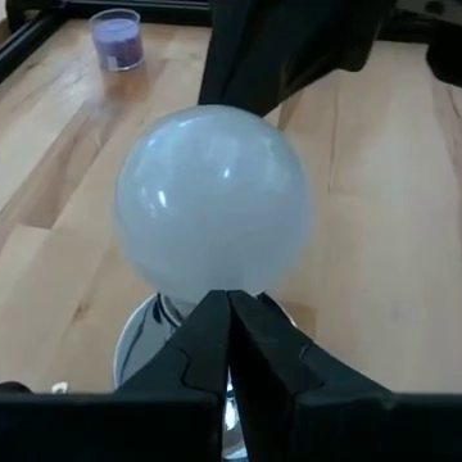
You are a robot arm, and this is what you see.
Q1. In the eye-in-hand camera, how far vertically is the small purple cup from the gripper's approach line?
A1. Estimate: 11.4 cm up.

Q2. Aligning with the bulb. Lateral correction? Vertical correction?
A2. Adjust 0.3 cm left and 2.3 cm up.

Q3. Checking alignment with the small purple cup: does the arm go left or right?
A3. I'm going with left.

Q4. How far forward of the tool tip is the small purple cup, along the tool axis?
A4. 37.2 cm more.

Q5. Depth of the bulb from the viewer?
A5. Somewhere near 11.7 cm.

